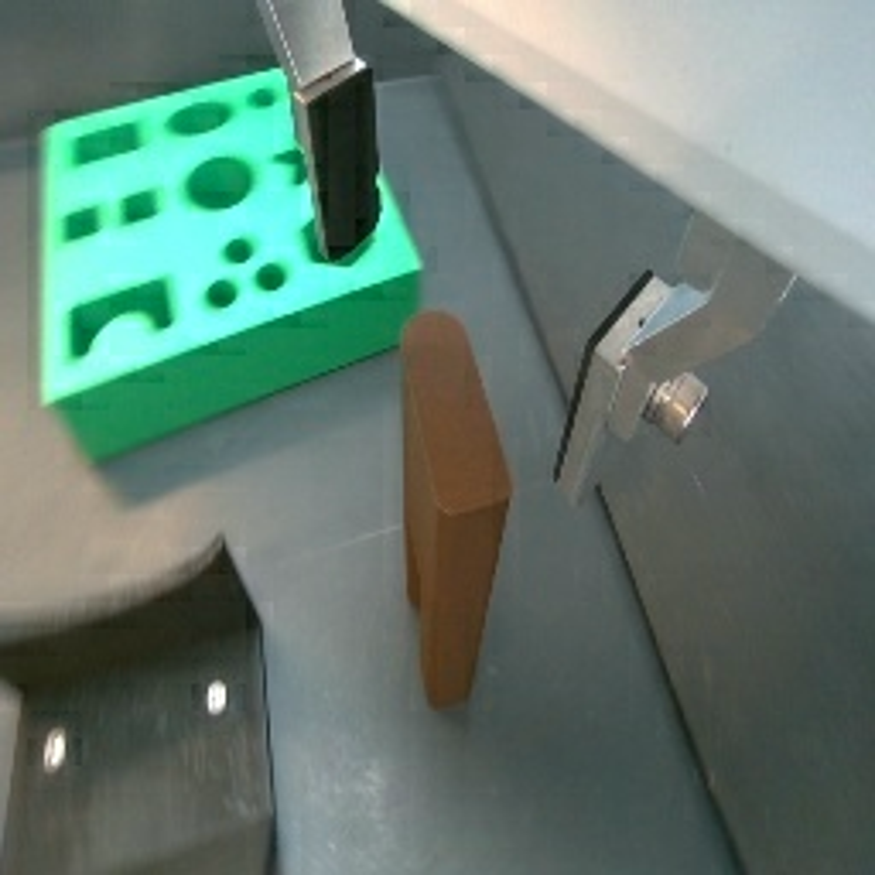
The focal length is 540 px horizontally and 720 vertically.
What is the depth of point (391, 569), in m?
0.309
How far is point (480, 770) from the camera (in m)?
0.262
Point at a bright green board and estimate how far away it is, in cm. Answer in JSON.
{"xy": [186, 281], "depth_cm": 34.1}
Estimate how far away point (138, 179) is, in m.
0.389
